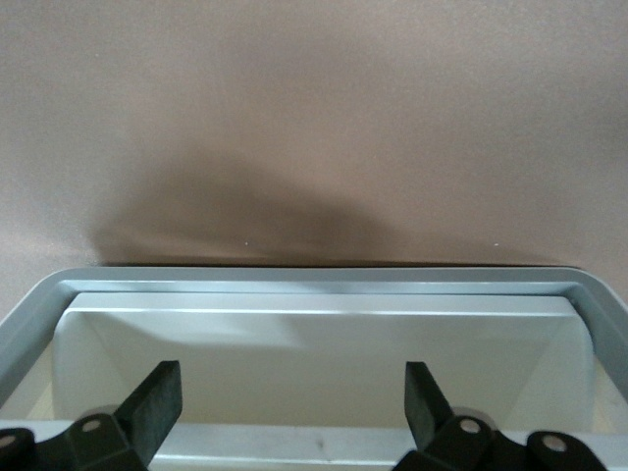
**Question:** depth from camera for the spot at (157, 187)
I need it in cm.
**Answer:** 18.0 centimeters.

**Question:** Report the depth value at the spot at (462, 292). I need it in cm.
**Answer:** 18.8 centimeters.

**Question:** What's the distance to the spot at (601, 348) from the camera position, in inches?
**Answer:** 6.7 inches.

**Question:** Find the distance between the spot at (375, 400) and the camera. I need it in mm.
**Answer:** 219 millimeters.

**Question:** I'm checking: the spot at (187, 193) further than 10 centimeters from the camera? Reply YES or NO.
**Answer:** YES.

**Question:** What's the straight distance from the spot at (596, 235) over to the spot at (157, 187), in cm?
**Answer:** 21.0 centimeters.

